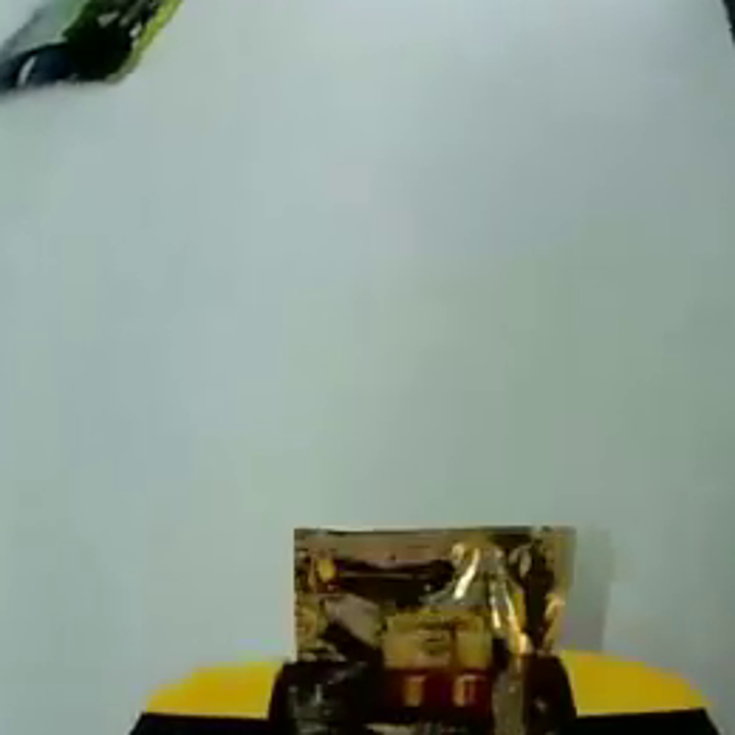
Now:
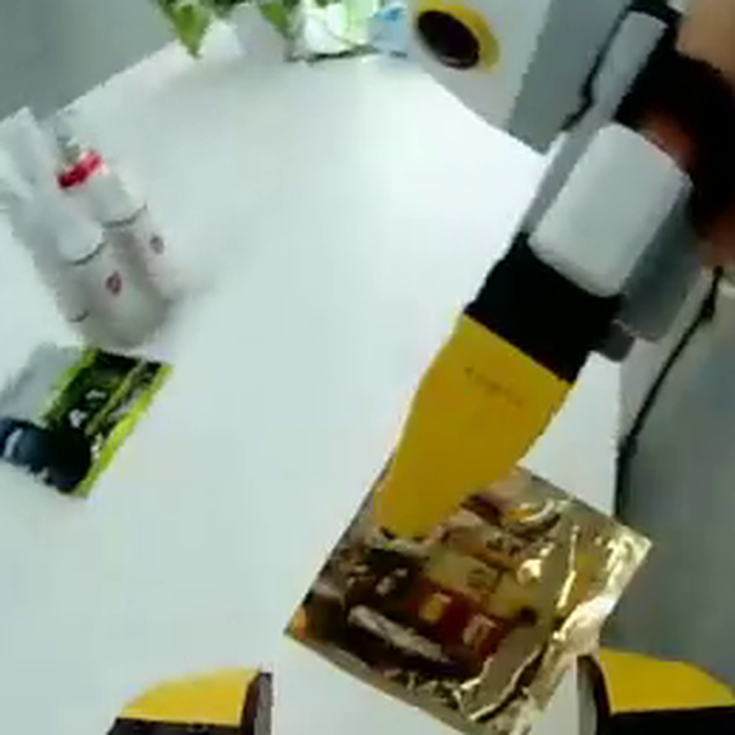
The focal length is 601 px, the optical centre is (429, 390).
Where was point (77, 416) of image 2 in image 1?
[107, 17]
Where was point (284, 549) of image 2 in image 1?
[393, 55]
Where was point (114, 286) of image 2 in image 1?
out of view
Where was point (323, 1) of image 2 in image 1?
out of view
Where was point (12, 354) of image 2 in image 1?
[13, 15]
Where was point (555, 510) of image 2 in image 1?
moved
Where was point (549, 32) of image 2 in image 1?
out of view
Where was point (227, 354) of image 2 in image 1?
out of view
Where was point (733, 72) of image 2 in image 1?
out of view
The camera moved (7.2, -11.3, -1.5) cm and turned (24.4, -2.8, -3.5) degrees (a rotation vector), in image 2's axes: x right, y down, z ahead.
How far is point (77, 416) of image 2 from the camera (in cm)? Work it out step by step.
Same point in image 1: (107, 17)
Lens distortion: too large to triangulate
Depth by eye ≈ 34.8 cm
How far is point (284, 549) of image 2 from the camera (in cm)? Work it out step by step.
Same point in image 1: (393, 55)
Lens distortion: too large to triangulate
Depth by eye ≈ 27.7 cm
